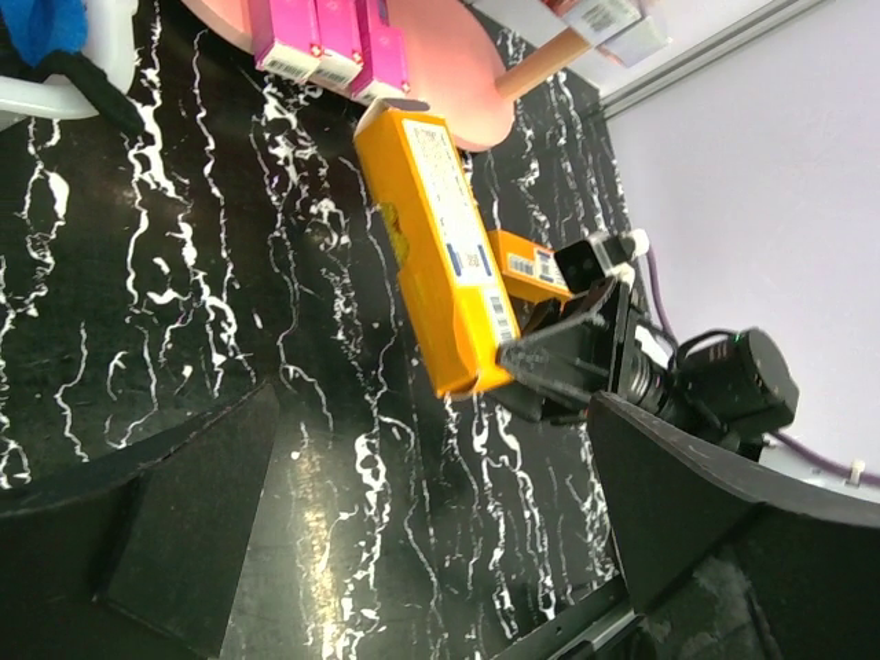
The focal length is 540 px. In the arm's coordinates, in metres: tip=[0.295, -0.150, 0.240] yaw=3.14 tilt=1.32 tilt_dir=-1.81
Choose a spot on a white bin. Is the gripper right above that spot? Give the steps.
White bin: pixel (52, 99)
Where the gripper would land: (160, 468)
Error right in the image ~ -0.098 m
Error up in the image ~ 0.126 m
Image right, in the arm's axes = (cos(yaw), sin(yaw)) = (cos(3.14), sin(3.14)) = (-1.000, 0.002)
Image up, in the arm's axes = (-sin(yaw), cos(yaw)) = (-0.002, -1.000)
Move = error right * image right + error up * image up = -0.098 * (-1.000, 0.002) + 0.126 * (-0.002, -1.000) = (0.098, -0.126) m
Target = tip + move = (0.295, -0.150) + (0.098, -0.126) = (0.393, -0.276) m
Length of the move = sqrt(0.098**2 + (-0.126)**2) = 0.160 m
Lined up (within 0.02 m)? 0.160 >= 0.02, so no
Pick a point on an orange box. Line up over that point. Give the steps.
Orange box: pixel (459, 310)
Where the gripper would land: (160, 468)
Error right in the image ~ 0.111 m
Error up in the image ~ 0.092 m
Image right, in the arm's axes = (cos(yaw), sin(yaw)) = (cos(3.14), sin(3.14)) = (-1.000, 0.002)
Image up, in the arm's axes = (-sin(yaw), cos(yaw)) = (-0.002, -1.000)
Move = error right * image right + error up * image up = 0.111 * (-1.000, 0.002) + 0.092 * (-0.002, -1.000) = (-0.111, -0.092) m
Target = tip + move = (0.295, -0.150) + (-0.111, -0.092) = (0.184, -0.242) m
Length of the move = sqrt((-0.111)**2 + (-0.092)**2) = 0.144 m
Already lined up (within 0.02 m)? 0.144 >= 0.02, so no
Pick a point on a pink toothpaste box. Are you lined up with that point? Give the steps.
Pink toothpaste box: pixel (282, 24)
Where the gripper would land: (160, 468)
Error right in the image ~ 0.003 m
Error up in the image ~ 0.293 m
Image right, in the arm's axes = (cos(yaw), sin(yaw)) = (cos(3.14), sin(3.14)) = (-1.000, 0.002)
Image up, in the arm's axes = (-sin(yaw), cos(yaw)) = (-0.002, -1.000)
Move = error right * image right + error up * image up = 0.003 * (-1.000, 0.002) + 0.293 * (-0.002, -1.000) = (-0.004, -0.293) m
Target = tip + move = (0.295, -0.150) + (-0.004, -0.293) = (0.291, -0.443) m
Length of the move = sqrt((-0.004)**2 + (-0.293)**2) = 0.293 m
Lined up (within 0.02 m)? 0.293 >= 0.02, so no
